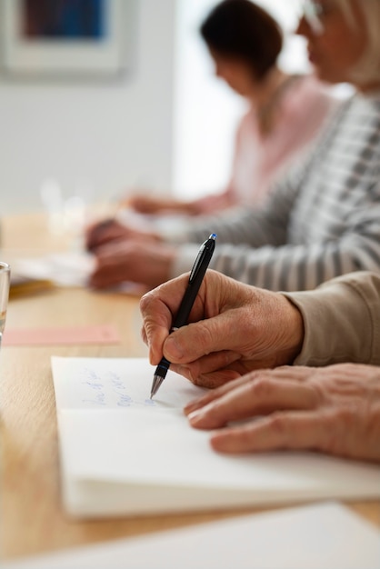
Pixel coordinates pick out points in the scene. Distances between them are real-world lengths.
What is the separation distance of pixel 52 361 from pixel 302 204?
893 millimetres

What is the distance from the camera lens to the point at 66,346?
0.88m

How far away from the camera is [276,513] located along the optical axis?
1.53 feet

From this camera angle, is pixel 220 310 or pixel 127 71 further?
pixel 127 71

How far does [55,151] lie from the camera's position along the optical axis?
154 inches

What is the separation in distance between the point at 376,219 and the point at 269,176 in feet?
4.33

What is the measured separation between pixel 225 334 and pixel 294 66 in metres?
3.34

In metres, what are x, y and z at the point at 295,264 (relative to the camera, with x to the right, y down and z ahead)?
(0.16, -0.03, 1.08)

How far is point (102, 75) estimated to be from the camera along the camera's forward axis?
12.6 feet

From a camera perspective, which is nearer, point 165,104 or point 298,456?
point 298,456

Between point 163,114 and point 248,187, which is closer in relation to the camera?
point 248,187

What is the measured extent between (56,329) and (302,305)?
1.23ft

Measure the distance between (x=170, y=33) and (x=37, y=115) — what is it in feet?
2.75

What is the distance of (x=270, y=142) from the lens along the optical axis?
7.83 ft

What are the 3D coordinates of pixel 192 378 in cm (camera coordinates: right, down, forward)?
(0, 9, 69)

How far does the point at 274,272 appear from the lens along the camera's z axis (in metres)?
1.10

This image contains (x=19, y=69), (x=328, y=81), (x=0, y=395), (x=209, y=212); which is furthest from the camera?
(x=19, y=69)

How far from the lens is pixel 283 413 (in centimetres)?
54

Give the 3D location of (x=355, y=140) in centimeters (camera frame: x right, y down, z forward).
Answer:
(31, -27, 135)

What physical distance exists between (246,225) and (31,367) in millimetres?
1067

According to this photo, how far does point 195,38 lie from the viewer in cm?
388

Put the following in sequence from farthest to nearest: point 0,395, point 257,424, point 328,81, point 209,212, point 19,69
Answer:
point 19,69 → point 209,212 → point 328,81 → point 0,395 → point 257,424

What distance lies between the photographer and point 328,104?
89.0 inches
